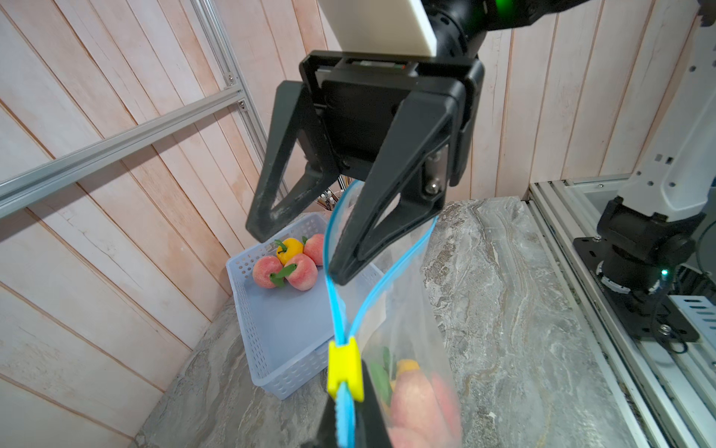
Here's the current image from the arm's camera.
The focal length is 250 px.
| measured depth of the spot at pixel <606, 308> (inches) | 15.2 |
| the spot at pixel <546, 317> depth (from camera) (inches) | 15.7 |
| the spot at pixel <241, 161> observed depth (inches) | 26.5 |
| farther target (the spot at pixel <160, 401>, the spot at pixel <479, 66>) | spot at pixel <160, 401> |
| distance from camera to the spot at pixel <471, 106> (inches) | 4.4 |
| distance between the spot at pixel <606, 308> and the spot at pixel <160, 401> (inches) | 30.0 |
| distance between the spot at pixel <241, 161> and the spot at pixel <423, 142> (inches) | 26.6 |
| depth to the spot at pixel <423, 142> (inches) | 3.9 |
